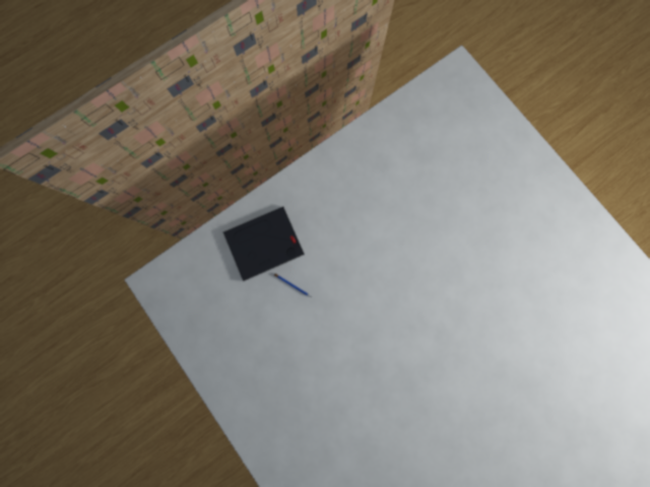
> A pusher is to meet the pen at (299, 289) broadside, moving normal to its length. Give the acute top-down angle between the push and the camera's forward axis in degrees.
32
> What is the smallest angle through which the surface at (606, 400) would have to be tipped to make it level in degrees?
0
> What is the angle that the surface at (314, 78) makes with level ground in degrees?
90
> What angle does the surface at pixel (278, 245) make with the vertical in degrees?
90
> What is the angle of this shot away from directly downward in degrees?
8
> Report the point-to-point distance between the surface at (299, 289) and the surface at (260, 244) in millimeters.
139
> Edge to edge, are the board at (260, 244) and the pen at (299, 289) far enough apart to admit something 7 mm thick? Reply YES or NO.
YES.
